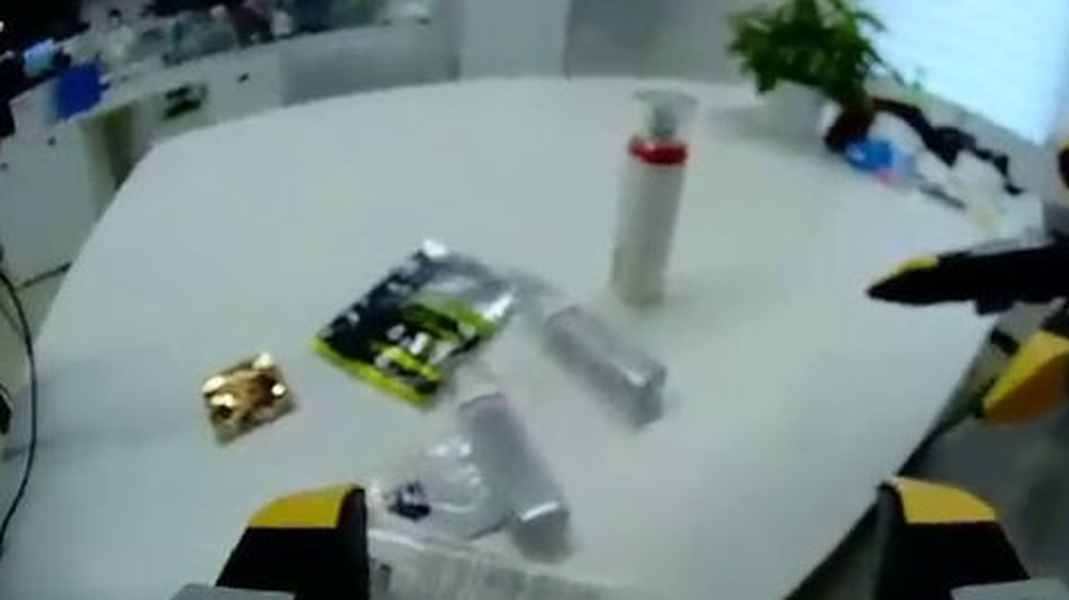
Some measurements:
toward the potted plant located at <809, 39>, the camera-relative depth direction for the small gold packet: farther
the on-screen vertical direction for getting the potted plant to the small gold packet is down
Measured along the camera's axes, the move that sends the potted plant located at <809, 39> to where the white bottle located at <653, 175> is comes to 0.405m left, 0.452m down and 0.538m back.
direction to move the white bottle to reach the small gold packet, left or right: left
